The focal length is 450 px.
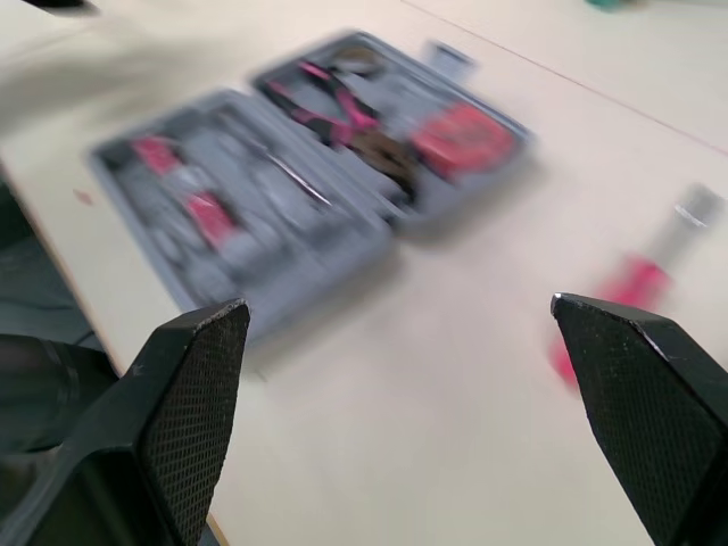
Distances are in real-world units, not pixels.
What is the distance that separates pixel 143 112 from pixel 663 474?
0.412 m

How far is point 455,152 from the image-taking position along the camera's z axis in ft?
0.928

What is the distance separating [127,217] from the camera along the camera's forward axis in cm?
27.6

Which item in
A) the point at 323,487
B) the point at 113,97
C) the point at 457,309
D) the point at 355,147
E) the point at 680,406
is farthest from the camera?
the point at 113,97

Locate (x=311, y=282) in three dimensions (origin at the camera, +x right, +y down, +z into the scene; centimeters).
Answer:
(-2.9, 0.4, 24.0)

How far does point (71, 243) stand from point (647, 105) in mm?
429

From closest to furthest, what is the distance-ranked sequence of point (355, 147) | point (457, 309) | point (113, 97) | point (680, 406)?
point (680, 406) → point (457, 309) → point (355, 147) → point (113, 97)

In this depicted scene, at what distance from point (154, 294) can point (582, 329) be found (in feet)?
0.792

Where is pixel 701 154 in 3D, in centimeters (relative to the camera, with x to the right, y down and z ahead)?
(23.3, -8.4, 30.2)

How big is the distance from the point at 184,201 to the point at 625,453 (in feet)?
0.877

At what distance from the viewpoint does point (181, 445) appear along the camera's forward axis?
0.064 meters

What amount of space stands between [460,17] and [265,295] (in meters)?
0.354

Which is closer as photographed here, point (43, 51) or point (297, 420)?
point (297, 420)

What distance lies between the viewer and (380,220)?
0.843 feet

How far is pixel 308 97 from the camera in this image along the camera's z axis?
0.346 metres

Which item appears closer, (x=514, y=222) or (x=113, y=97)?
(x=514, y=222)

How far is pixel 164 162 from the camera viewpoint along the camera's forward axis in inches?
11.91

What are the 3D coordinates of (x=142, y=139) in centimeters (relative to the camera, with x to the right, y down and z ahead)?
(-16.1, -9.9, 31.9)

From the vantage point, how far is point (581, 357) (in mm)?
90

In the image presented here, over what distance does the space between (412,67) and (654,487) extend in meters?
0.348

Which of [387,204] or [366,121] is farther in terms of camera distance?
[366,121]

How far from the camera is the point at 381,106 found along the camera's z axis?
0.334 metres

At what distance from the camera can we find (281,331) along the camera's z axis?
23.2cm
